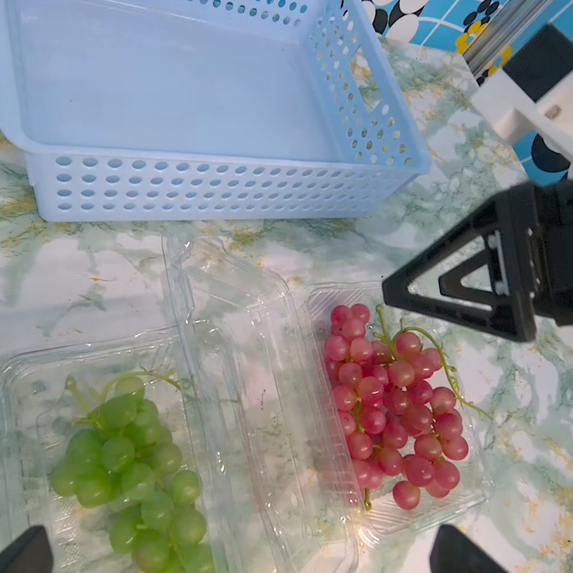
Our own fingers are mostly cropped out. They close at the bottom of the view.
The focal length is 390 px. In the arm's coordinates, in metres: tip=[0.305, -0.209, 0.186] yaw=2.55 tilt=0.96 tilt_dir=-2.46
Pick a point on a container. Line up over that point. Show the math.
Container: pixel (174, 109)
Going straight down, the gripper lands at: (133, 530)
Error right in the image ≈ 0.006 m
Error up in the image ≈ 0.334 m
Image right, in the arm's axes = (cos(yaw), sin(yaw)) = (cos(2.55), sin(2.55)) = (-0.830, 0.558)
Image up, in the arm's axes = (-sin(yaw), cos(yaw)) = (-0.558, -0.830)
Move = error right · image right + error up · image up = 0.006 · (-0.830, 0.558) + 0.334 · (-0.558, -0.830) = (-0.191, -0.274) m
Target = tip + move = (0.305, -0.209) + (-0.191, -0.274) = (0.114, -0.483) m
Distance to move = √((-0.191)² + (-0.274)²) = 0.334 m
Lined up to begin with (within 0.02 m)? 0.334 ≥ 0.02, so no
